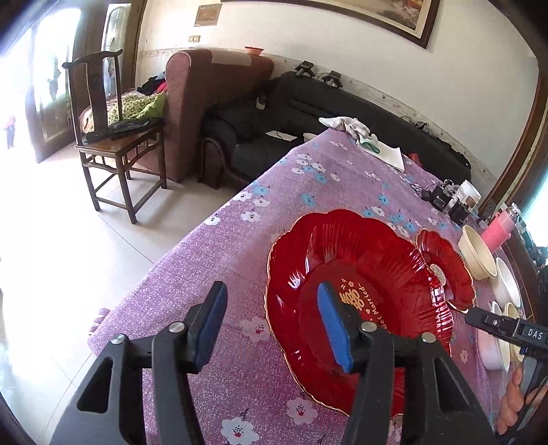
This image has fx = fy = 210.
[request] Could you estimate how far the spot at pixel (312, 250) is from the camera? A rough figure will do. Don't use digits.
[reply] Nineteen centimetres
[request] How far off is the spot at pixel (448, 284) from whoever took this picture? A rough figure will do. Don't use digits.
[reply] Twenty-six centimetres
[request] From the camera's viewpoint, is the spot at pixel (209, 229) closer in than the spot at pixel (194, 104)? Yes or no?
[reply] Yes
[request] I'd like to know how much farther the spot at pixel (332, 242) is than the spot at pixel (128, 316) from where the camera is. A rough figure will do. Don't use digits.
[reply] Eight centimetres
